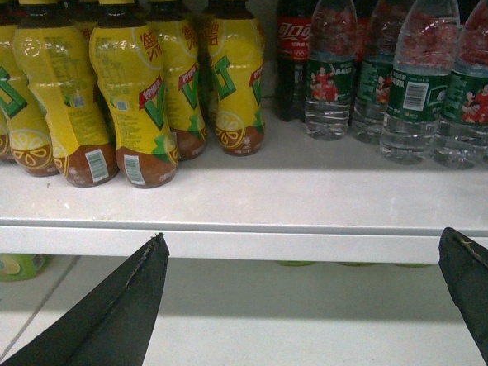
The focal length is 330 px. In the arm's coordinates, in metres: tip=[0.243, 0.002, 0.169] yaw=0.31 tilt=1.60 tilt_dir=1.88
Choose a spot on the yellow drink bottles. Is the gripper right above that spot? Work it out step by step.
Yellow drink bottles: pixel (133, 85)
Where the gripper would land: below the picture
Error right in the picture: about -0.137 m
Error up in the picture: about 0.239 m
Picture right, in the arm's axes = (cos(yaw), sin(yaw)) = (cos(0.31), sin(0.31)) = (0.952, 0.305)
Picture up, in the arm's axes = (-sin(yaw), cos(yaw)) = (-0.305, 0.952)
Move = error right * picture right + error up * picture up = -0.137 * (0.952, 0.305) + 0.239 * (-0.305, 0.952) = (-0.203, 0.186) m
Target = tip + move = (0.243, 0.002) + (-0.203, 0.186) = (0.040, 0.188) m
Length of the move = sqrt((-0.203)^2 + 0.186^2) = 0.275 m
Lined up (within 0.02 m)? 0.275 >= 0.02, so no
